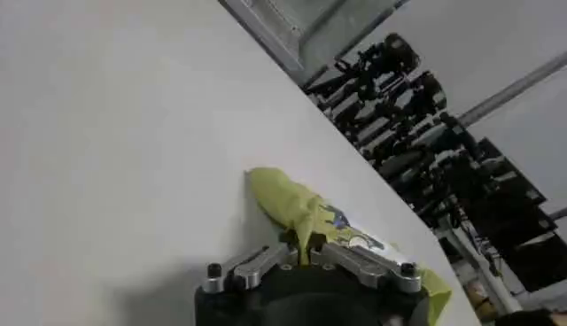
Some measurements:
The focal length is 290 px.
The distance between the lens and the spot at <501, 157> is 171.0 centimetres.
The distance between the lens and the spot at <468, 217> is 174.6 centimetres.
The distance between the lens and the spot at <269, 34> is 90.7 centimetres.
